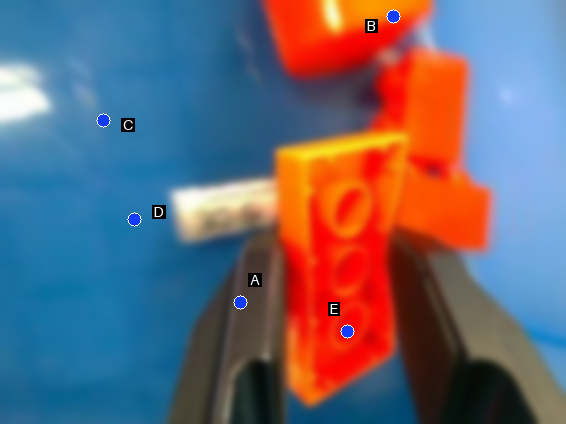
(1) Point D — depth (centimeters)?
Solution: 12.4 cm
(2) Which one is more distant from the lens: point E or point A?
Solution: point E
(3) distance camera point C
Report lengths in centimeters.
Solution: 12.4 cm
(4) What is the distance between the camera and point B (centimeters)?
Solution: 9.8 cm
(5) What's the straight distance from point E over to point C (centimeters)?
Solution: 9.8 cm
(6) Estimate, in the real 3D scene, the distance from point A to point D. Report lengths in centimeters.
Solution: 7.0 cm
